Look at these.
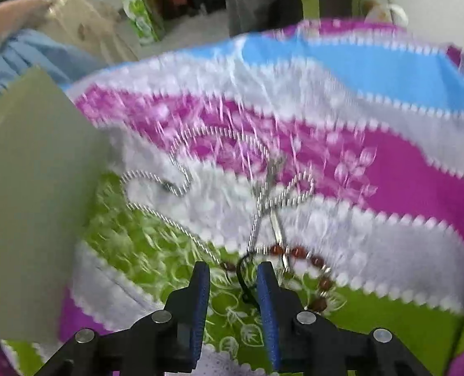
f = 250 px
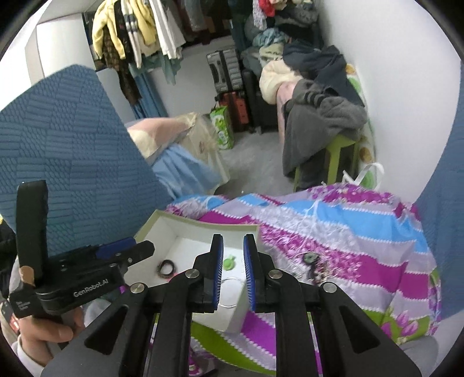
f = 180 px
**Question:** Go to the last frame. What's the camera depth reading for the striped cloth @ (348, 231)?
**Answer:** 31.9 cm

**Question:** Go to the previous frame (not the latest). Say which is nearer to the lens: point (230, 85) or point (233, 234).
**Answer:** point (233, 234)

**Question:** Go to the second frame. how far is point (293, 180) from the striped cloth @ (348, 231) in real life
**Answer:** 79.5 cm

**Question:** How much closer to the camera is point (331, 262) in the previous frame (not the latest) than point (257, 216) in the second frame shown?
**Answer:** 27.7 cm

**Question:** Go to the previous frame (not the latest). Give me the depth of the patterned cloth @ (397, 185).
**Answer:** 14.5 cm

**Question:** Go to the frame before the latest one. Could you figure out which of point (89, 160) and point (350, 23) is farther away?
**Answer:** point (350, 23)

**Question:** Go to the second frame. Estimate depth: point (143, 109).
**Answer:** 207.6 cm

